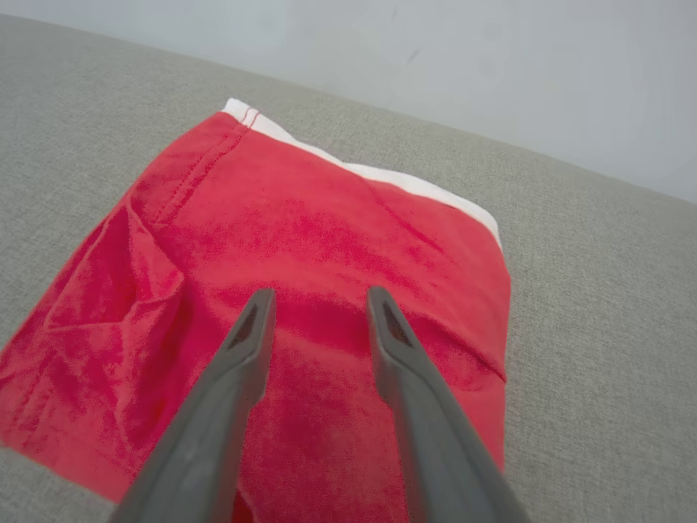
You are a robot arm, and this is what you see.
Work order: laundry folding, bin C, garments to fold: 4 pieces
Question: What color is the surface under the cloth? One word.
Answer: Gray

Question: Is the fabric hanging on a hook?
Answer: No, it is lying on a flat surface.

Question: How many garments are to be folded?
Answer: The work order lists 4 pieces to fold.

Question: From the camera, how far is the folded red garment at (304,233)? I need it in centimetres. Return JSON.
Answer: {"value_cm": 14.6}

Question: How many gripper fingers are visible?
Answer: Two gripper fingers.

